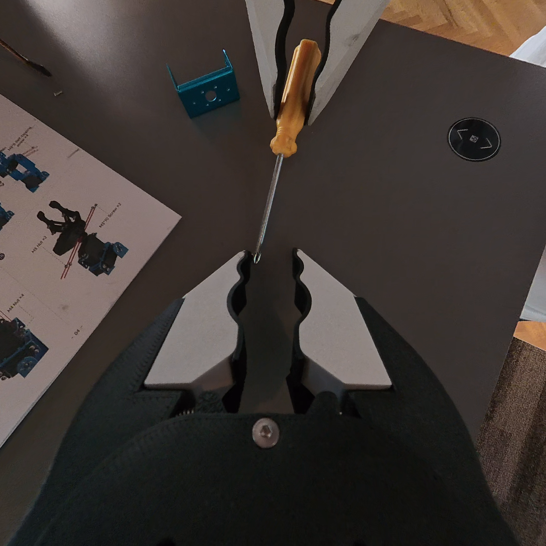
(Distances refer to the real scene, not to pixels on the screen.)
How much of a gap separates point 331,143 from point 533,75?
0.508 ft

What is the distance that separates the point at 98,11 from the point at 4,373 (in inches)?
12.16

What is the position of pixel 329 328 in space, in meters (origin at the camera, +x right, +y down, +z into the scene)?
(0.020, 0.019, 0.080)

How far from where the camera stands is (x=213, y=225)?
16.4 cm

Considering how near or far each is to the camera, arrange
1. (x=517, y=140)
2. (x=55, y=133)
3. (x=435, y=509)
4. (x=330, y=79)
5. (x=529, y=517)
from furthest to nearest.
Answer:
1. (x=529, y=517)
2. (x=55, y=133)
3. (x=517, y=140)
4. (x=330, y=79)
5. (x=435, y=509)

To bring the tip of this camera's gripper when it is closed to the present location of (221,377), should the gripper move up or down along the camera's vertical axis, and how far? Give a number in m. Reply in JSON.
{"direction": "down", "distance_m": 0.046}

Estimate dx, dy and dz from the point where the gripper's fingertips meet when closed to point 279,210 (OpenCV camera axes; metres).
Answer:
(0.005, -0.030, 0.010)

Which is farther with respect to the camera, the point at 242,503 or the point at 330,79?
the point at 330,79

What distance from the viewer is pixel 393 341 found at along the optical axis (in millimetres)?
75

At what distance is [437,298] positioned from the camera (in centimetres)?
14.5

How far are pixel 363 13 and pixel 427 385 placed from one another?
0.156 metres

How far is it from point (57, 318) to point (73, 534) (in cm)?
16.7

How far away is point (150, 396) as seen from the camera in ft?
0.199

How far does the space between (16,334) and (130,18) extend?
0.277 m

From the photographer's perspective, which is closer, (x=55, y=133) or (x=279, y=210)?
(x=279, y=210)

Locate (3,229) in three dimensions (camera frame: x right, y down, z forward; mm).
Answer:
(-203, -33, 173)

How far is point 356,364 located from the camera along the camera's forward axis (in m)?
0.068

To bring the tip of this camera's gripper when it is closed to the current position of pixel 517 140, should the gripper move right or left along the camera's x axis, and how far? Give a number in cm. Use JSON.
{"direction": "right", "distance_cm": 17.1}

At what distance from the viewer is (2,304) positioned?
0.161 m

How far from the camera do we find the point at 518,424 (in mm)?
1063

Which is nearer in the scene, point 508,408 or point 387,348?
point 387,348

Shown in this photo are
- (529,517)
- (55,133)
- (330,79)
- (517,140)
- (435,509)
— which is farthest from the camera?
(529,517)

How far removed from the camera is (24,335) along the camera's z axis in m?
0.156

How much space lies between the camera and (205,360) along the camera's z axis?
0.070 m

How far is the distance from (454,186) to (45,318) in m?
0.296

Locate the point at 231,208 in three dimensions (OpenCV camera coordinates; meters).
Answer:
(-0.030, -0.046, 0.165)

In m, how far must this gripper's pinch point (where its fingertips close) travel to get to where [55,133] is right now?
0.205
